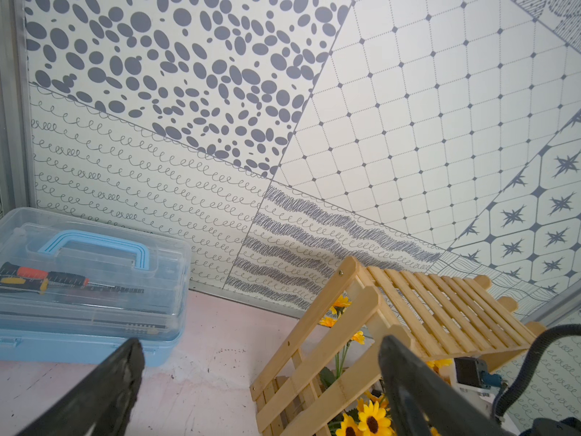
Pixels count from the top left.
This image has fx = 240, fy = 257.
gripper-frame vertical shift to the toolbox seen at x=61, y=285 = down: 5 inches
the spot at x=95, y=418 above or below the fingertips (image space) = below
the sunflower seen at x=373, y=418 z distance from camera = 10 inches
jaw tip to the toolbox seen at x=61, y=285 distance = 14 inches
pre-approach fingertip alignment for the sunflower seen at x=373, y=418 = right: 5 inches / down: 8 inches
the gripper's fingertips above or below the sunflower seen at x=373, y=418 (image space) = above
